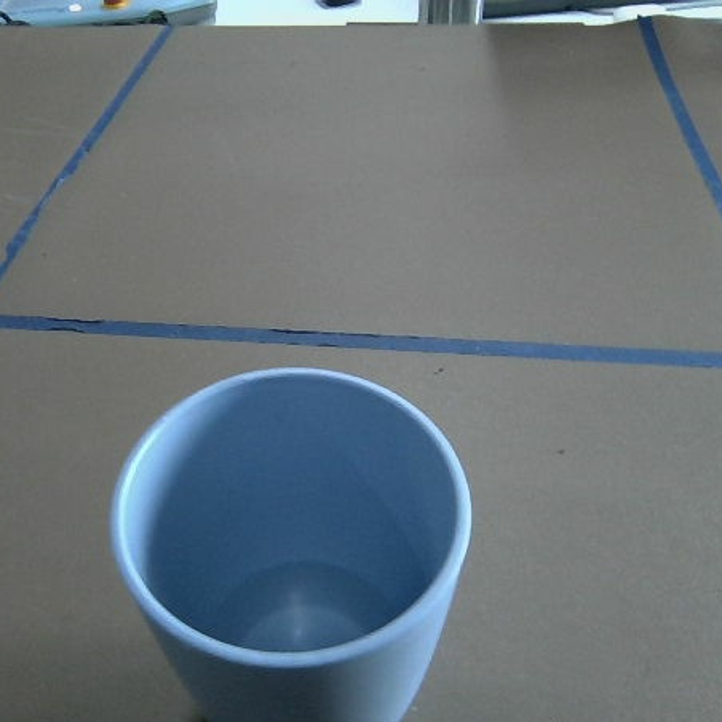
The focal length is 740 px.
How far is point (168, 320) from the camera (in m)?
0.373
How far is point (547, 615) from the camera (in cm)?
25.0
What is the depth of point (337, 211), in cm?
43.6
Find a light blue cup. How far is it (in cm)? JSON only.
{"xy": [291, 507], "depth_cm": 22.1}
